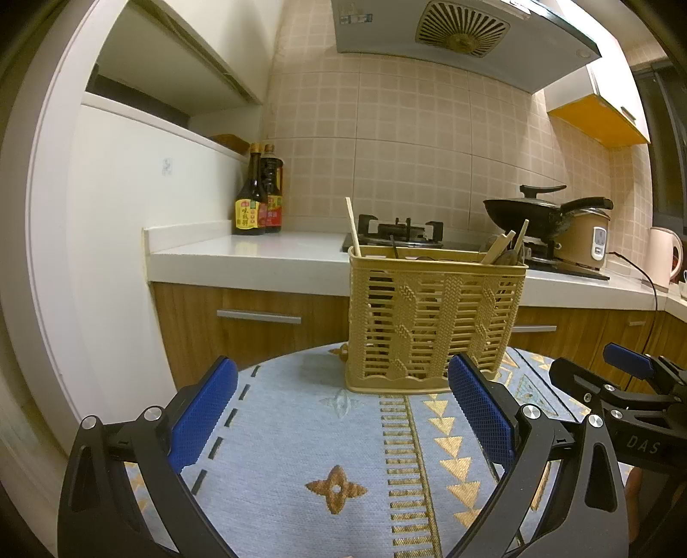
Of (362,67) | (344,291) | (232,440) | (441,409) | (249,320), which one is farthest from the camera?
(362,67)

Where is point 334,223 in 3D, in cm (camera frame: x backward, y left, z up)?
(-93.2, 3.2, 21.9)

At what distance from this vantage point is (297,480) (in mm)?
158

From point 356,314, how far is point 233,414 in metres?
0.16

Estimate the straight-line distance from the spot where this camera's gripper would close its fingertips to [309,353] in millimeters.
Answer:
225

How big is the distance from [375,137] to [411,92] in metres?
0.25

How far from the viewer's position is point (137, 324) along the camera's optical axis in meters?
0.35

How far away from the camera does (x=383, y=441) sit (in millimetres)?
200

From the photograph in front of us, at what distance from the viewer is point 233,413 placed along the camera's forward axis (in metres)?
0.22

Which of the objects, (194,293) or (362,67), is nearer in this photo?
(194,293)

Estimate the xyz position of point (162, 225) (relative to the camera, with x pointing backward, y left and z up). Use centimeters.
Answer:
(-41.2, 34.8, 11.3)

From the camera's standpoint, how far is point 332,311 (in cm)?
39.2

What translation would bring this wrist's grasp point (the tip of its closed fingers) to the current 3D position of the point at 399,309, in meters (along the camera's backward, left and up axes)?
(-0.107, -0.051, 0.012)

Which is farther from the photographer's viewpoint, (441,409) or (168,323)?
(168,323)

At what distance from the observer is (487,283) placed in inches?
8.93

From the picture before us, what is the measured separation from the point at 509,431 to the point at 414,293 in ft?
0.59

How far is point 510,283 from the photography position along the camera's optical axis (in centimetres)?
22.9

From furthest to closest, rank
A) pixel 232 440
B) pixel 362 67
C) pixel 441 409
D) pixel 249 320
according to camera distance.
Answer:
pixel 362 67 > pixel 249 320 > pixel 441 409 > pixel 232 440

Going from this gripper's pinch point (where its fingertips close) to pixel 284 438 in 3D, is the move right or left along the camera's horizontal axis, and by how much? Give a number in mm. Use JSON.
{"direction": "left", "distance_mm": 52}

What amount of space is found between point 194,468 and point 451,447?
8.56 inches

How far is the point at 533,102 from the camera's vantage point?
74.8 centimetres

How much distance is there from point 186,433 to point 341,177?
3.064ft

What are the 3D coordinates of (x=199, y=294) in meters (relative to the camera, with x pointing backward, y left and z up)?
(-0.395, 0.241, -0.016)

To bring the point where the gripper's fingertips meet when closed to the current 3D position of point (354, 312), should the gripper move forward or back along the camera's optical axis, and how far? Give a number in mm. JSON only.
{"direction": "forward", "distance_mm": 115}

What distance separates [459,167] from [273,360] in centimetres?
92.8

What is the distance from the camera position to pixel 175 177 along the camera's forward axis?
1.399ft

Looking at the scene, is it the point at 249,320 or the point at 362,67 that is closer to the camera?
the point at 249,320
